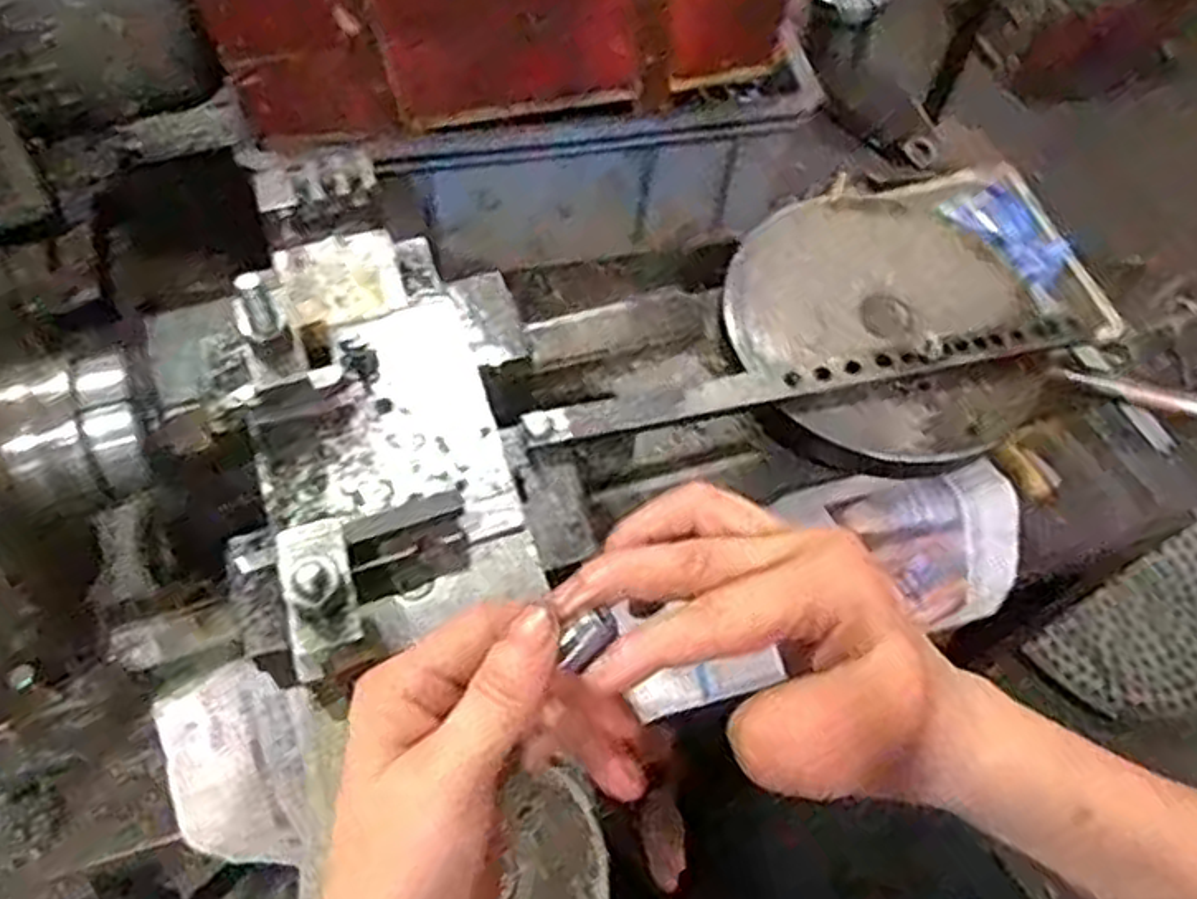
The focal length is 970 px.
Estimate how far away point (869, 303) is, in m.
0.57
